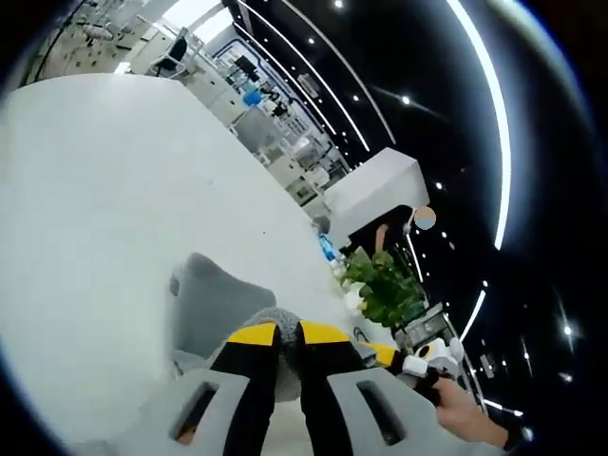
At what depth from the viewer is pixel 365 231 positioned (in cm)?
186.0

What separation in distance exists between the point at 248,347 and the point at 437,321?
7.043 meters

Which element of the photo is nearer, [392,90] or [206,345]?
[206,345]

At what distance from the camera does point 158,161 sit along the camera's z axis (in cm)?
30.6

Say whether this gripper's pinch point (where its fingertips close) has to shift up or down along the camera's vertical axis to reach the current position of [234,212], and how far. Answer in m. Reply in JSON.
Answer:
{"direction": "up", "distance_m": 0.096}

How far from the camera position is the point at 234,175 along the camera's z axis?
0.608 metres

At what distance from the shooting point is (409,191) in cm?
334.9

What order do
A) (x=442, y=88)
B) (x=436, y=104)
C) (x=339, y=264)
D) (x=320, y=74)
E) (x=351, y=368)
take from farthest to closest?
(x=320, y=74) → (x=436, y=104) → (x=442, y=88) → (x=339, y=264) → (x=351, y=368)

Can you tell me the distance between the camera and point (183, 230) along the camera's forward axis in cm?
28.8

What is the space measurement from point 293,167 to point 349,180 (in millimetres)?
1688

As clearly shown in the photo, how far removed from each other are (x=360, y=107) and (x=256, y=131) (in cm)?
318.1

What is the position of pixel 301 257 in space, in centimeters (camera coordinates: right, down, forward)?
(1.5, 9.3, 69.3)

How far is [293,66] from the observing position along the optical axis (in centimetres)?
467.7

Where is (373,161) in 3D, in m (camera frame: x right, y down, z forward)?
(1.632, -1.471, 3.897)

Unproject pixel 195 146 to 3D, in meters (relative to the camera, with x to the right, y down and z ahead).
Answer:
(-0.287, -0.237, 0.479)

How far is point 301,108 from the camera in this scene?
18.004 ft

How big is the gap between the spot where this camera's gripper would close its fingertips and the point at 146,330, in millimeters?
163

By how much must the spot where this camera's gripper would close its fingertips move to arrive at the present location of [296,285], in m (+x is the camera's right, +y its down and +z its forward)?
(0.002, 0.096, 0.405)

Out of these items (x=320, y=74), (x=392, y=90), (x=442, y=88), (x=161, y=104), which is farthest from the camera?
(x=320, y=74)

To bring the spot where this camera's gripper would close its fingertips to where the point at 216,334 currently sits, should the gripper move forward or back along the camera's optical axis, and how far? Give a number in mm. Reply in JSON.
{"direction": "forward", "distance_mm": 99}

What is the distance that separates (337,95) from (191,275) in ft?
18.151

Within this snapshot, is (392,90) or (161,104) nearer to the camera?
(161,104)

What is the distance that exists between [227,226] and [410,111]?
3.581m

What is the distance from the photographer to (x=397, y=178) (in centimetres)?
321.2

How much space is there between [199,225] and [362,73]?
4.103 metres

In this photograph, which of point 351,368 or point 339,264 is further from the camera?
point 339,264

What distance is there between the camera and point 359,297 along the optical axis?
0.787m
